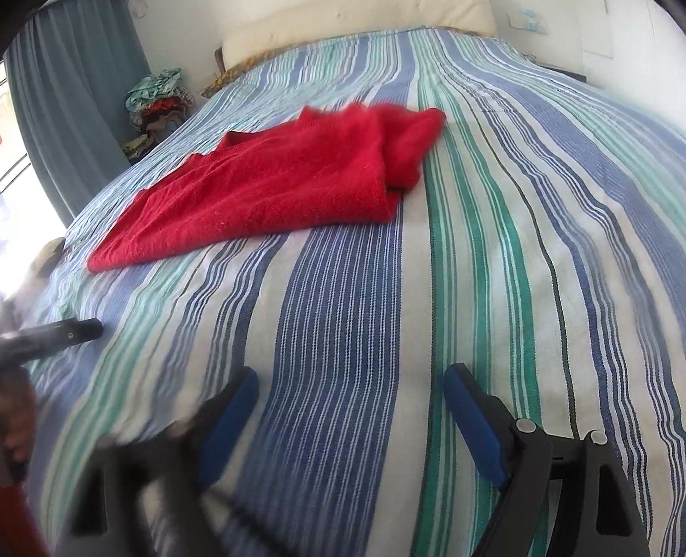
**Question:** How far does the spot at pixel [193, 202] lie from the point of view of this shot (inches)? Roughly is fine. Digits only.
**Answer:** 9

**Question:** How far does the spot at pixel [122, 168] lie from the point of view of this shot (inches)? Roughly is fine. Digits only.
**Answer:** 55

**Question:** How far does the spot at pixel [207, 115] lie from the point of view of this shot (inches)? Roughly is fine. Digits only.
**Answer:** 43

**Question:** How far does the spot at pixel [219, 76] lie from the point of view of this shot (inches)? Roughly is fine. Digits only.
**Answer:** 59

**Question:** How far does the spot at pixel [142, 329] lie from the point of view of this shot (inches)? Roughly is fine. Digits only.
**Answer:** 6

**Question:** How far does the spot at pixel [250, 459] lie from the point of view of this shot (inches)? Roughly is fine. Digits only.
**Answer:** 4

